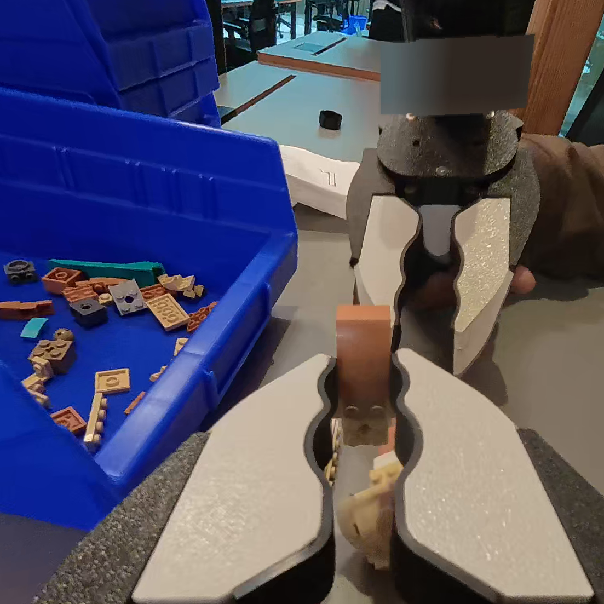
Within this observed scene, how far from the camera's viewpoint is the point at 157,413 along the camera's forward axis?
6.58 inches

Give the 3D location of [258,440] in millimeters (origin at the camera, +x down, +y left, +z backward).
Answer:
(30, 9, -90)

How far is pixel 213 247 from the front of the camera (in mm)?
320

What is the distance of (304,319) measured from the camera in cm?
31.2

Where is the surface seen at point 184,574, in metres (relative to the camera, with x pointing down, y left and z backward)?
(0.041, 0.017, -0.062)

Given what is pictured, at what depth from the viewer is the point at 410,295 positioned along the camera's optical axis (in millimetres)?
288

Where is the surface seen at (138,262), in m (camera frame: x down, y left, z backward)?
(-0.021, 0.110, -0.341)

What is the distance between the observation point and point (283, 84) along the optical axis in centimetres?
146.8

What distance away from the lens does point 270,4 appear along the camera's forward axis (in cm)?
419.6

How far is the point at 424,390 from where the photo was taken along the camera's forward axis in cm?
10.2

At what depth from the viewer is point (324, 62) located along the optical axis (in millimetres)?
1725

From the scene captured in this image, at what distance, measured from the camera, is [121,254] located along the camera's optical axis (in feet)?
1.122
